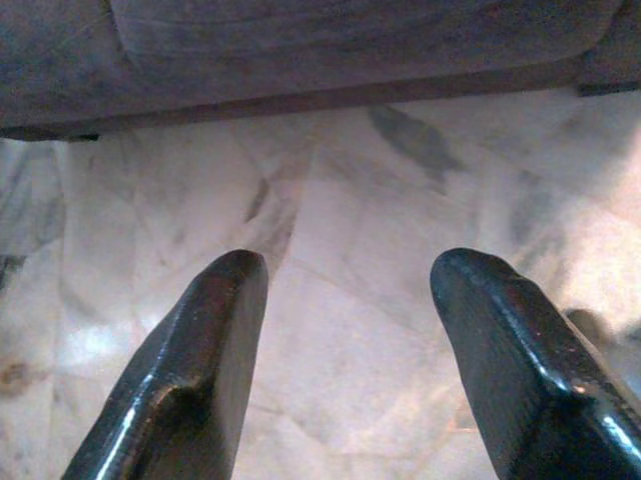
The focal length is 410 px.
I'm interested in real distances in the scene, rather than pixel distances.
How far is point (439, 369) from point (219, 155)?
618mm

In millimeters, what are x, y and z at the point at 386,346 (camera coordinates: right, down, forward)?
(109, 193, 726)

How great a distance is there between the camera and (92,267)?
1.02m

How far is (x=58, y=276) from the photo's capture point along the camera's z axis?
1.07 meters

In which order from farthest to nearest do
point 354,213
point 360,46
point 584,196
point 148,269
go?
point 148,269, point 354,213, point 584,196, point 360,46

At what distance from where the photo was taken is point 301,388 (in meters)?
0.78

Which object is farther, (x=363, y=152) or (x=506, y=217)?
(x=363, y=152)

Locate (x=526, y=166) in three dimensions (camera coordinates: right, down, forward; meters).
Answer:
(0.326, -0.116, 0.659)

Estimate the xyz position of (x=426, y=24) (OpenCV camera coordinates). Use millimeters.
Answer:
(90, -191, 362)

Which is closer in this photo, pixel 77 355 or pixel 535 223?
pixel 535 223

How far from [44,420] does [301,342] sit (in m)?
0.80

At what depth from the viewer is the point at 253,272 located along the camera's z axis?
87 millimetres

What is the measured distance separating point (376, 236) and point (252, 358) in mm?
678

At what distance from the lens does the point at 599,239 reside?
2.014ft

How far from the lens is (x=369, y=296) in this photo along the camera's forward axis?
746 millimetres

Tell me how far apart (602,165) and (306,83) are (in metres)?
0.47

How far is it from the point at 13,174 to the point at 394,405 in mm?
1219

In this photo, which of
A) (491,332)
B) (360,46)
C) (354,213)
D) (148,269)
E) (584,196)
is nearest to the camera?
(491,332)

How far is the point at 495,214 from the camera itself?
673mm

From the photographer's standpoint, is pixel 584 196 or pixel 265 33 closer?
pixel 265 33

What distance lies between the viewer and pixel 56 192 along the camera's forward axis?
108.9 cm

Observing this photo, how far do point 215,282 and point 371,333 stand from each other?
2.268 ft

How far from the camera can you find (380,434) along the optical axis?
2.382 feet
